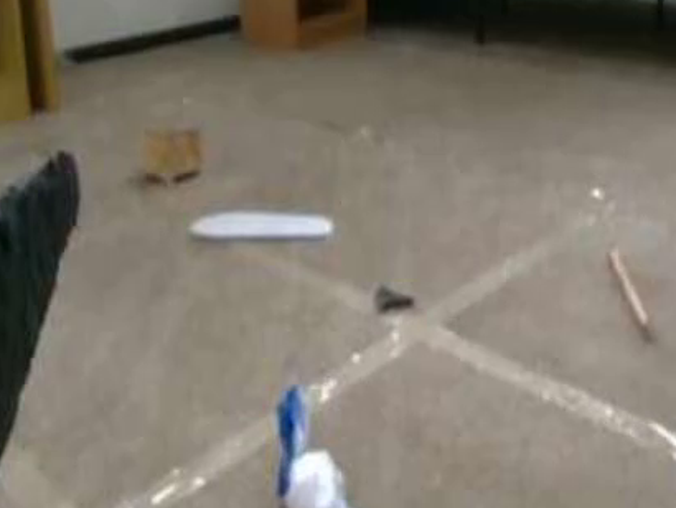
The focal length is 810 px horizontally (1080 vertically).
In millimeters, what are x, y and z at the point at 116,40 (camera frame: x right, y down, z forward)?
(-814, -591, 2909)

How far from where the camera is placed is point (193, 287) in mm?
1319

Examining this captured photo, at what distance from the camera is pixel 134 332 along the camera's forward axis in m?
1.202

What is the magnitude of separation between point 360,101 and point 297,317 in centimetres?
110.9

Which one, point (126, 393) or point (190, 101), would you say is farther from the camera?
point (190, 101)

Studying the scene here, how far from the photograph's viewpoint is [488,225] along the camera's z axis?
1.486 meters

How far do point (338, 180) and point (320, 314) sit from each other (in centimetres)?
52.2

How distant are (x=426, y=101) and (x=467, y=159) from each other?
45.0cm

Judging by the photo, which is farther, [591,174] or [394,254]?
[591,174]

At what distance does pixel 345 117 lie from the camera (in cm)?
212.3

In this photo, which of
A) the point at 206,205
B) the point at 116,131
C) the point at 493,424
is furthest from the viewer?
the point at 116,131

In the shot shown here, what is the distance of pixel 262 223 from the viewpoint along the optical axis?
1508mm

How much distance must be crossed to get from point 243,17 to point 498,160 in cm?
153.1

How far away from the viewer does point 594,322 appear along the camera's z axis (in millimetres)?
1169

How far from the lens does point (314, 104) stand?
2.269 metres

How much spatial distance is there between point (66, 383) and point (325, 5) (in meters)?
2.180

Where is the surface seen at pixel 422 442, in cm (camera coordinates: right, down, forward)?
(9.9, 16.4, 95.1)

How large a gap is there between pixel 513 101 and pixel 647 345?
3.748 feet

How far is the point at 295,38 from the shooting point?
113.36 inches

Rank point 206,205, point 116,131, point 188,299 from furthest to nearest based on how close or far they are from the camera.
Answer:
point 116,131
point 206,205
point 188,299

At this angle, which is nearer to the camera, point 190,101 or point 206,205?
point 206,205

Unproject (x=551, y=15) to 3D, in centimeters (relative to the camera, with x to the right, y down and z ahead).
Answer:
(87.7, -73.9, 325.2)

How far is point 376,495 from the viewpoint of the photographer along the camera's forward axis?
87.9 cm
